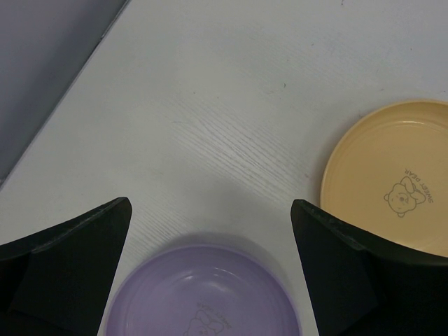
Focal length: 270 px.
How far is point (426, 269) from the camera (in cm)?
5.3
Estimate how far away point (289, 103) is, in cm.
29.3
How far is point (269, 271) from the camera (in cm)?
27.2
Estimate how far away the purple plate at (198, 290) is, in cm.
27.5
